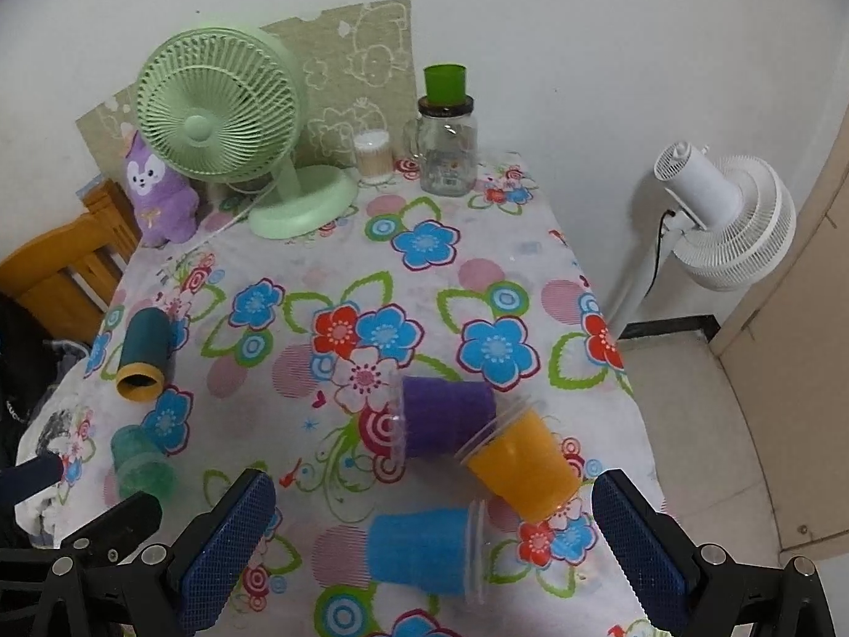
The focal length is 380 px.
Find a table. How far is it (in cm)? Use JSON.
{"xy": [289, 288], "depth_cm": 43.1}
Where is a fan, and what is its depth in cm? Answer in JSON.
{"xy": [222, 122], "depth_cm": 28.5}
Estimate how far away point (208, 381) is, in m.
0.37
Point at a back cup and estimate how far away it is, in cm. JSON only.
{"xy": [446, 414], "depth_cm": 27.3}
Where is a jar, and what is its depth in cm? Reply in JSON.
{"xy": [446, 140], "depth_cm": 42.8}
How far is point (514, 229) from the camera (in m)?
0.46
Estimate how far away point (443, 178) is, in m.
0.47
